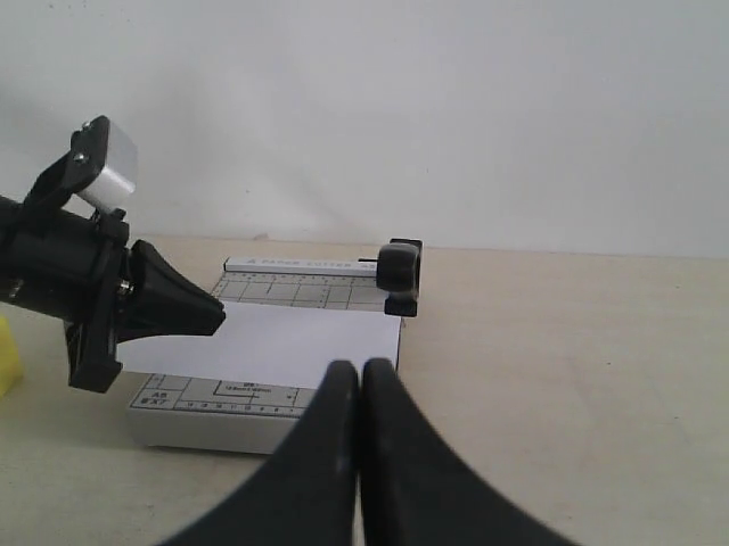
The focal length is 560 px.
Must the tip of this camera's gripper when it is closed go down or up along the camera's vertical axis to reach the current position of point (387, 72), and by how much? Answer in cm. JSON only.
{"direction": "up", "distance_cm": 22.3}

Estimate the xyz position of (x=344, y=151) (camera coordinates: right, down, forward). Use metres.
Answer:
(-0.021, -0.114, 0.656)

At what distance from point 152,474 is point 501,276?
40.7 centimetres

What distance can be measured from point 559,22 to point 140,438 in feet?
1.75

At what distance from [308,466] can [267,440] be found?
33.1 cm

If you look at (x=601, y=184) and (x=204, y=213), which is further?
(x=204, y=213)

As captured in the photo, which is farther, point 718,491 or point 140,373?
point 140,373

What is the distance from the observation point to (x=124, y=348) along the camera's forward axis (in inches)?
17.89

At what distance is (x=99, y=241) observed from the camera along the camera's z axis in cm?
32.2

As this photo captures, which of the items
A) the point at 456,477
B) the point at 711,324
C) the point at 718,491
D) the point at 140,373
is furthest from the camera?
the point at 711,324

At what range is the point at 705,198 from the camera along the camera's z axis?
628 mm

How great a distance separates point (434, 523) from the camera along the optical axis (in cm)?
6.3

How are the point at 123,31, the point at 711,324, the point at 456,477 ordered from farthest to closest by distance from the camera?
the point at 123,31 > the point at 711,324 > the point at 456,477

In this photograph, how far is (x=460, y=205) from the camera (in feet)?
2.19

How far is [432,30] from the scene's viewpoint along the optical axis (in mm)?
584

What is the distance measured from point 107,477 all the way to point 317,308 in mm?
204

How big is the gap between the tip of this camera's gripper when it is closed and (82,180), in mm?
230

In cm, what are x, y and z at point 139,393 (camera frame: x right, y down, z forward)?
(-16.0, 10.3, 40.4)

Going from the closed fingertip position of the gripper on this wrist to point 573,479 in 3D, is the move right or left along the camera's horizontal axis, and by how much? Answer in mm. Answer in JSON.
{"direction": "right", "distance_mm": 140}

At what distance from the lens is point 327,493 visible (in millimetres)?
70

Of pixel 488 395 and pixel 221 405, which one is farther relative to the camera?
pixel 488 395

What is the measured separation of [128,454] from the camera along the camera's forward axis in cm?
40.3

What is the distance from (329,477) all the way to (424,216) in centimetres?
61.6

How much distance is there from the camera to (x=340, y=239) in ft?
2.33

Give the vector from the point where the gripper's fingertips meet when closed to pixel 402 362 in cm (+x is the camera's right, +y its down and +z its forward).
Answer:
(3.5, 6.8, 37.1)

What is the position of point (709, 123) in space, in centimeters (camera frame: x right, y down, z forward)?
(36.1, -13.1, 59.1)

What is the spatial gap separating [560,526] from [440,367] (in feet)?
0.54
